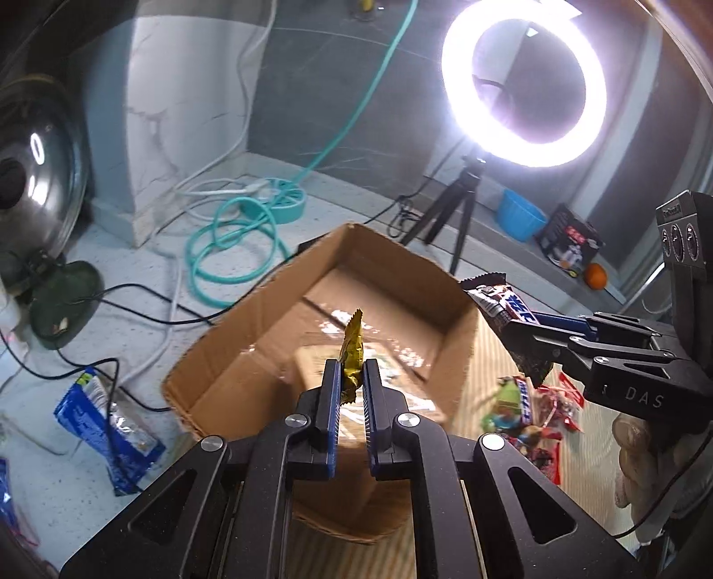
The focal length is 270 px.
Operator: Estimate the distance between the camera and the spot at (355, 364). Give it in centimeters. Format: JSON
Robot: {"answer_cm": 11.8}
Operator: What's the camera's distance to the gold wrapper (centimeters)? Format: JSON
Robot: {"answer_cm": 12.1}
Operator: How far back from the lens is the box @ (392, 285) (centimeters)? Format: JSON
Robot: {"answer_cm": 31.9}
